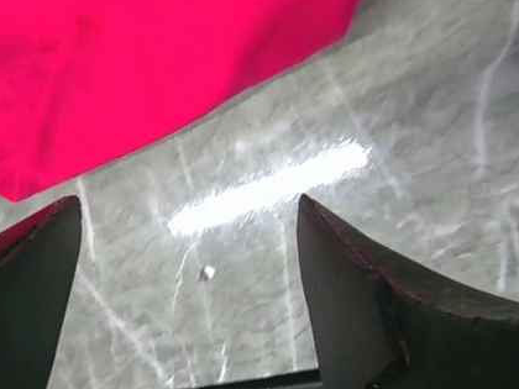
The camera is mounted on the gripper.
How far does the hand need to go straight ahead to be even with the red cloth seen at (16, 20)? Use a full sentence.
To be level with the red cloth seen at (16, 20), the gripper must still advance 0.151 meters.
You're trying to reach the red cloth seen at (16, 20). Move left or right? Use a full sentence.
Compared with the jaws, the red cloth seen at (16, 20) is off to the left.
